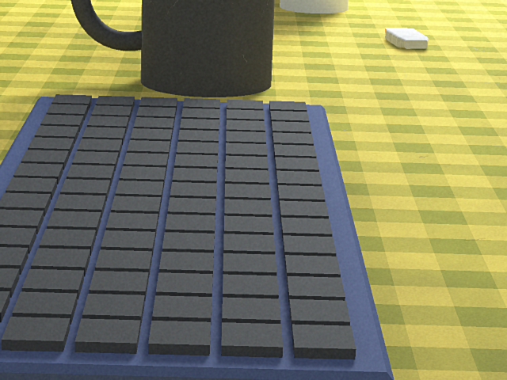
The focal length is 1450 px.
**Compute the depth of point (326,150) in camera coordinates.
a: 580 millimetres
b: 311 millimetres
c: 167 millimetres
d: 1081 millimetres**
a

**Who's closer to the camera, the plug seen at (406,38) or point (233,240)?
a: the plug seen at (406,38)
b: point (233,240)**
b

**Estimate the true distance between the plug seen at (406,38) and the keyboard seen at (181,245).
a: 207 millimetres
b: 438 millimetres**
b

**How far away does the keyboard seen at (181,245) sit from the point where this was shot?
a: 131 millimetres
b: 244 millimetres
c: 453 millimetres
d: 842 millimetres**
c

